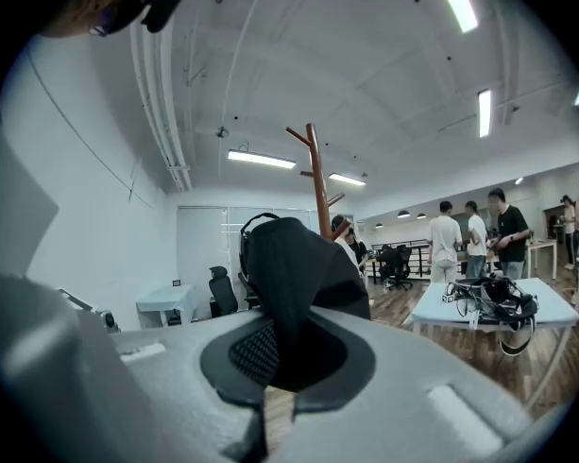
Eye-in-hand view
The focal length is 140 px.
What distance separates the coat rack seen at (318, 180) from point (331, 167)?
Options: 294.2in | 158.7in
158.7in
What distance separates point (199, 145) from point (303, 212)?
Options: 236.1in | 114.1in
114.1in
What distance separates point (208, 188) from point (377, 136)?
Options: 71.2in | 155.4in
155.4in
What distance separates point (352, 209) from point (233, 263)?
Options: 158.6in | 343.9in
158.6in
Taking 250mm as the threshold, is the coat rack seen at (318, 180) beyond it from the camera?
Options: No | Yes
Yes
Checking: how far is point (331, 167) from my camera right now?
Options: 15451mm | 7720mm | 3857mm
3857mm
